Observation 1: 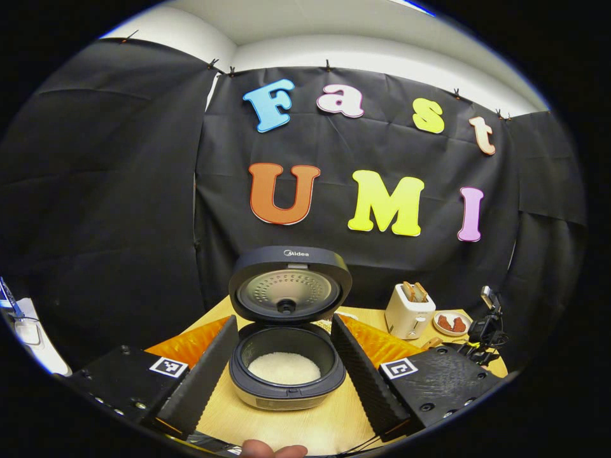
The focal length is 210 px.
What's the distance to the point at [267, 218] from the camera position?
84.9 cm.

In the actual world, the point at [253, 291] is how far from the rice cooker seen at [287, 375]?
23.9 cm.

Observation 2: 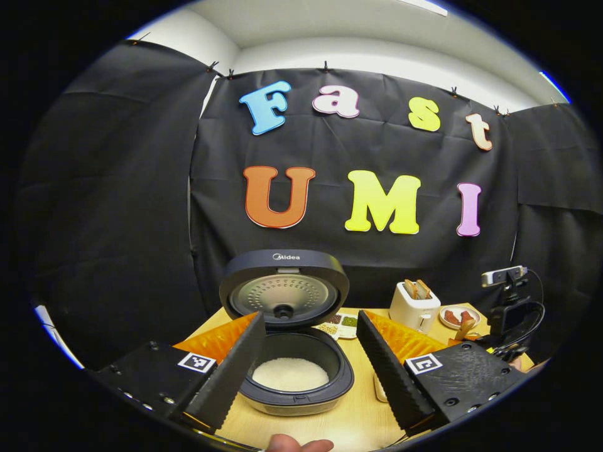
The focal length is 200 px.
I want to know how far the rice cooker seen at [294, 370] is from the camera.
34.0 cm.

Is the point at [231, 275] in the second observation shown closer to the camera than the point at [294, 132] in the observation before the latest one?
Yes.

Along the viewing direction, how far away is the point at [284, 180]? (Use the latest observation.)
81.4 cm.

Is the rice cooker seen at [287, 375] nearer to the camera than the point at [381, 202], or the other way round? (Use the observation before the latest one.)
The rice cooker seen at [287, 375].

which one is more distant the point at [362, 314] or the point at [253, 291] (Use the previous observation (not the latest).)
The point at [362, 314].

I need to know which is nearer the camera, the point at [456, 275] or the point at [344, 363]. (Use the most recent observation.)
The point at [344, 363].

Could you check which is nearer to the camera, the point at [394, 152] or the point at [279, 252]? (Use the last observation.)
The point at [279, 252].

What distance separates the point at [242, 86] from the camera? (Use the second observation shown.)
75.4 cm.

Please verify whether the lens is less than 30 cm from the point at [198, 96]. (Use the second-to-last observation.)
No.

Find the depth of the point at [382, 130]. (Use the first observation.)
75.8 cm.

